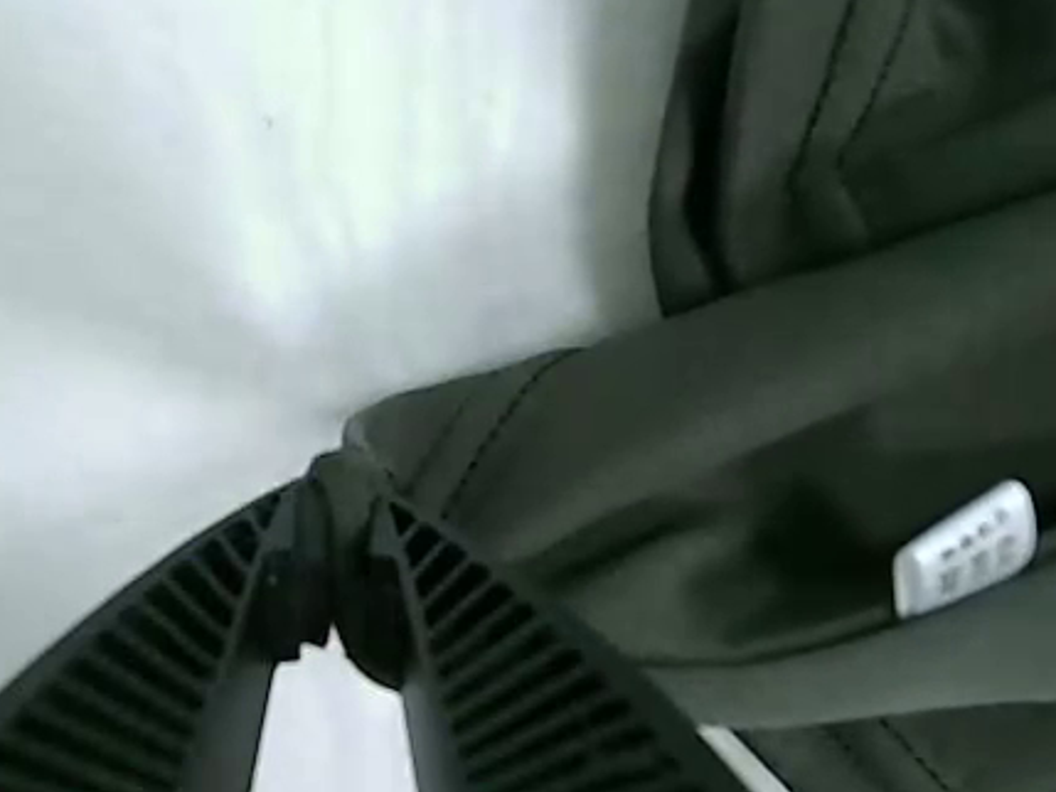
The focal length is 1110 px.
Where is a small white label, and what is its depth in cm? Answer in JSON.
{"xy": [963, 549], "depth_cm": 14.3}
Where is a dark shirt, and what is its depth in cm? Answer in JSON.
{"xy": [843, 411], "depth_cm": 13.8}
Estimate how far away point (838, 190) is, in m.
0.132
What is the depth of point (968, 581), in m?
0.145
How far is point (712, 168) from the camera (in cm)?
13.4
